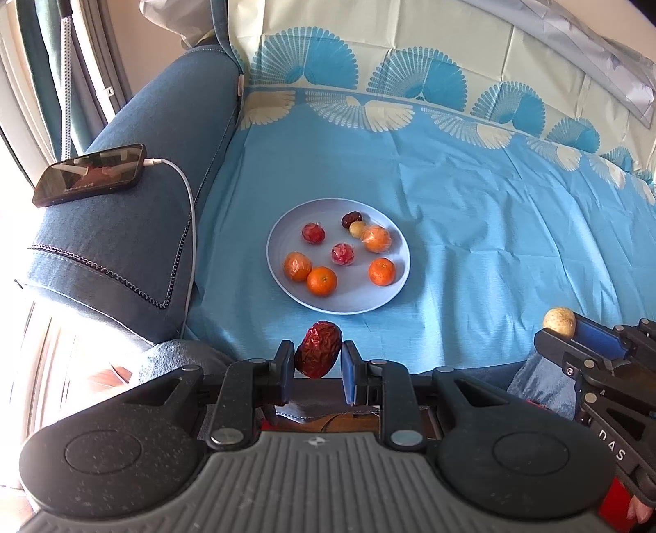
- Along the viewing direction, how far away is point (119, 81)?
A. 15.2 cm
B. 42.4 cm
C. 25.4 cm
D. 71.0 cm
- D. 71.0 cm
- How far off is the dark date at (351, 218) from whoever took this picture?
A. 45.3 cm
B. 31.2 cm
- A. 45.3 cm
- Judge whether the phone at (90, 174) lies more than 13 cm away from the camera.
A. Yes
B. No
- A. Yes
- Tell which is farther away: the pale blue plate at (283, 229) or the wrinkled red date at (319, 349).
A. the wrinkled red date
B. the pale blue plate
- B. the pale blue plate
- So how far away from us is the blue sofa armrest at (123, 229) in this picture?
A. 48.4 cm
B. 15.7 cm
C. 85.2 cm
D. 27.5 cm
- D. 27.5 cm
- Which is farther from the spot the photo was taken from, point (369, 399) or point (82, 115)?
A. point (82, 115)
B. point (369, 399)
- A. point (82, 115)
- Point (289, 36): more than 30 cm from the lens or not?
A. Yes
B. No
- A. Yes
